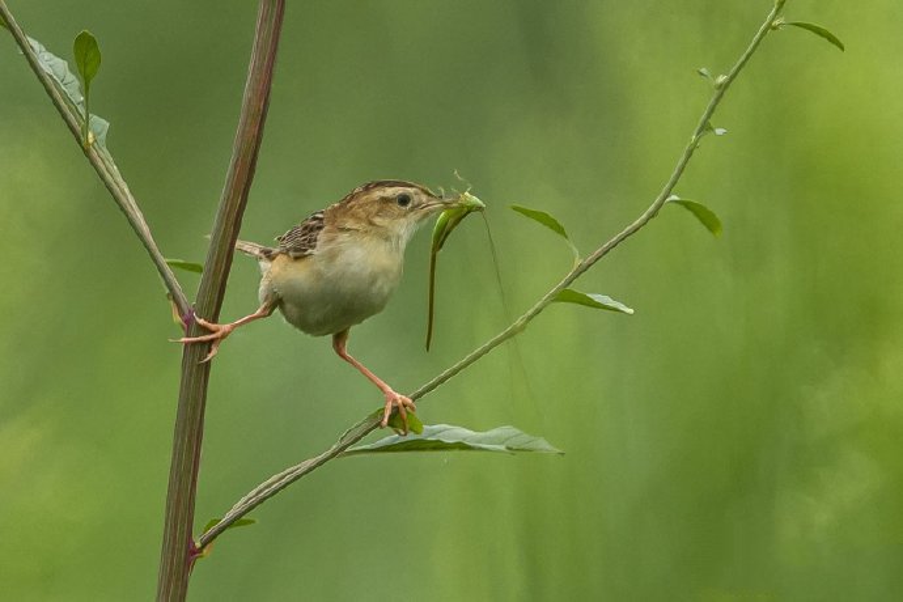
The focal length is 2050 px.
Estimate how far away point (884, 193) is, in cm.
65.2
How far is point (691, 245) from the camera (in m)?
0.688
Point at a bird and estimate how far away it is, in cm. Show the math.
Pixel: (339, 271)
Edge pixels: (203, 360), (425, 187)
Apparent size = √((425 − 203)² + (360 − 187)²) = 281 px
Actual size ≈ 9.3 cm
Distance = focal length × actual size / apparent size = 2050 × 9.3 / 281 = 67.8 cm
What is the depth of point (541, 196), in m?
0.778
